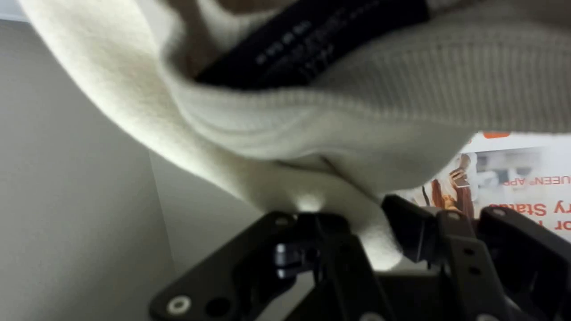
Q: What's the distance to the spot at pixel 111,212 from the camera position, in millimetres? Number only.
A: 1086
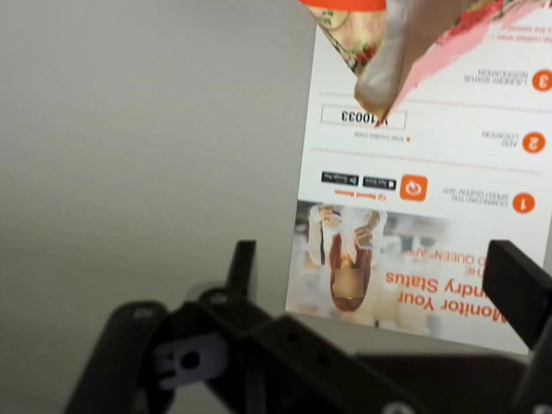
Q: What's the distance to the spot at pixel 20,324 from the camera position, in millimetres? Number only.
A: 915
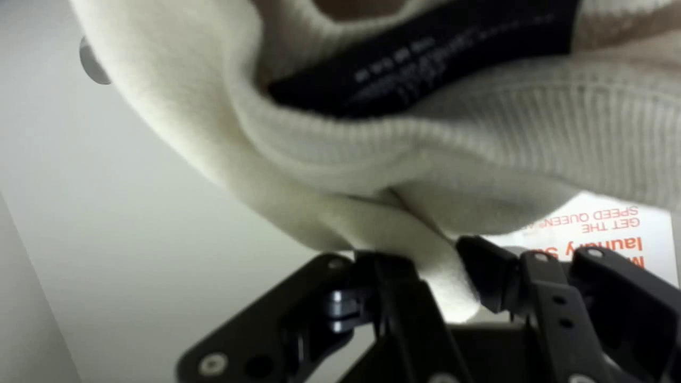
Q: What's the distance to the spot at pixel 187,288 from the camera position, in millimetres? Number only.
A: 864
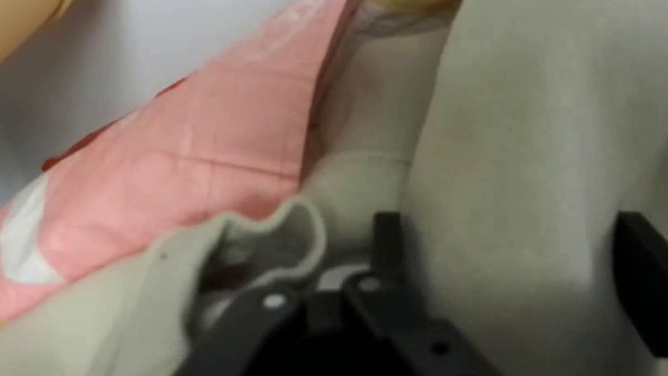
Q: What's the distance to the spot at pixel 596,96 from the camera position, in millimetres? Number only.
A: 141
